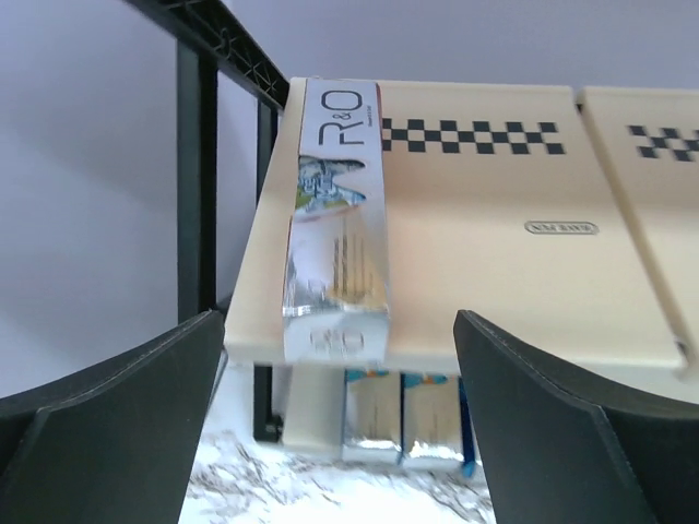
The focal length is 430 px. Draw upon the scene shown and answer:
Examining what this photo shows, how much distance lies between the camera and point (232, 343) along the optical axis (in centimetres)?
21.5

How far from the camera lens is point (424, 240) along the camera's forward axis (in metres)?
0.255

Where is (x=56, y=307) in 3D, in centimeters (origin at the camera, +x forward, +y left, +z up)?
(25.9, 18.2, -2.5)

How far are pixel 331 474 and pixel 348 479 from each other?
0.017m

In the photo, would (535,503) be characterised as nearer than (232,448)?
Yes

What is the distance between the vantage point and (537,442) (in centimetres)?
8.0

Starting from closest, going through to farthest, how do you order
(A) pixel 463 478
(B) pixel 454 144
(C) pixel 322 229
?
1. (C) pixel 322 229
2. (B) pixel 454 144
3. (A) pixel 463 478

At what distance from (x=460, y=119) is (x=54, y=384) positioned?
0.310 meters

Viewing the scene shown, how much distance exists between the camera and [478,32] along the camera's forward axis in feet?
1.281

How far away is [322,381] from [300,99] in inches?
10.00

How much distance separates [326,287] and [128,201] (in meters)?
0.209

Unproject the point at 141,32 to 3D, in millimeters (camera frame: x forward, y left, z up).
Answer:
(299, 149, 166)

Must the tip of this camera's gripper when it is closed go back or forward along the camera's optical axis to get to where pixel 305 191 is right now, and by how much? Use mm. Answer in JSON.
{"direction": "forward", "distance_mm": 71}

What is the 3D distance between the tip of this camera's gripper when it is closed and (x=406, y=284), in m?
0.093

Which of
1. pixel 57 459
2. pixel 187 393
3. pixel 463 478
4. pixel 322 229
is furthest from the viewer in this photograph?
pixel 463 478

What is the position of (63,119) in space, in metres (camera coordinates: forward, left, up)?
(0.245, 0.167, 0.086)

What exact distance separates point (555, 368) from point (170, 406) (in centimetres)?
9.3

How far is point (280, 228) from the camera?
0.850 ft

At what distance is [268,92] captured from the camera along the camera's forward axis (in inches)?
11.89

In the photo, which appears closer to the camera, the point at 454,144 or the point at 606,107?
the point at 454,144

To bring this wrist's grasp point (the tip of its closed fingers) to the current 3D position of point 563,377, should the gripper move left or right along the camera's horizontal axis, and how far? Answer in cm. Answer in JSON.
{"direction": "right", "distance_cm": 4.8}

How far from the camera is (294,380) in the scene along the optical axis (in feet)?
1.353

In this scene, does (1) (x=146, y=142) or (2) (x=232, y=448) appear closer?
(1) (x=146, y=142)

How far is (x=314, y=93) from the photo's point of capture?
27.4 cm

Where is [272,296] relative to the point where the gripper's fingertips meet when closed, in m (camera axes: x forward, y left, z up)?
(0.080, 0.036, 0.003)

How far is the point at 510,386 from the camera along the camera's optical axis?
9.5 centimetres

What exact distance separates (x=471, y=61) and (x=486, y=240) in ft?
0.796
